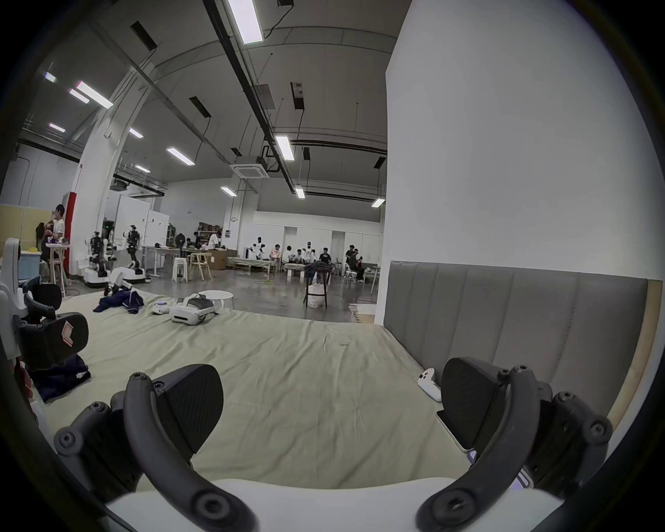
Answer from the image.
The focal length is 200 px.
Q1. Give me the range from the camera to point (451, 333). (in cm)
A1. 48.0 centimeters

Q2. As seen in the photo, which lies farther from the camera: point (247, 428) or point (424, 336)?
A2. Point (424, 336)

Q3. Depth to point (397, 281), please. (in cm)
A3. 96.6 centimeters

